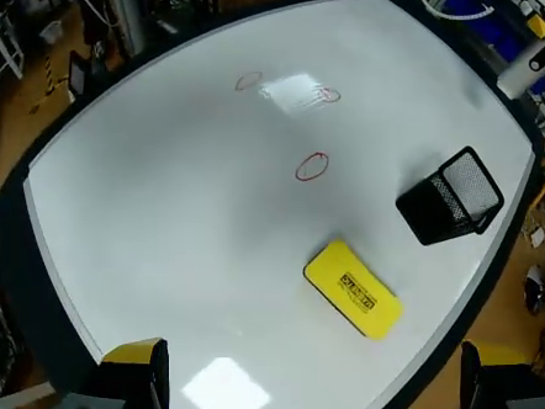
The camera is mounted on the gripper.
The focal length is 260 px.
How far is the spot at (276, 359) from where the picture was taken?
9.2 inches
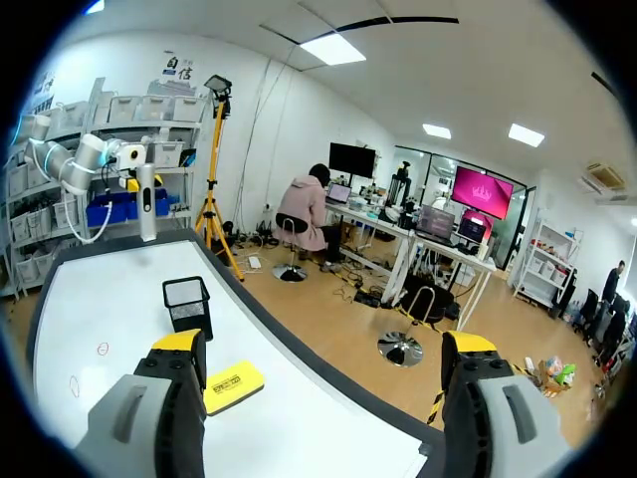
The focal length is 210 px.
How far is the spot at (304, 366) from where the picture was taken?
12.4 inches
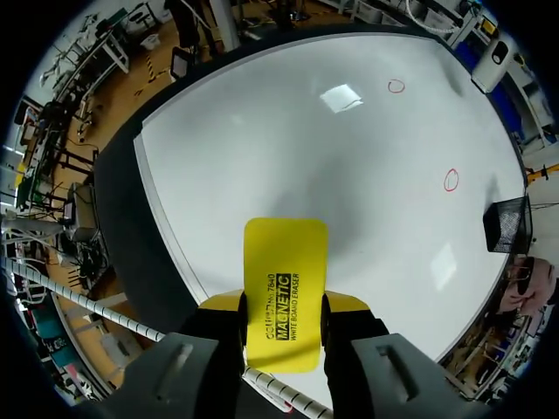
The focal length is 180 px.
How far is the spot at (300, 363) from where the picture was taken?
3.3 inches
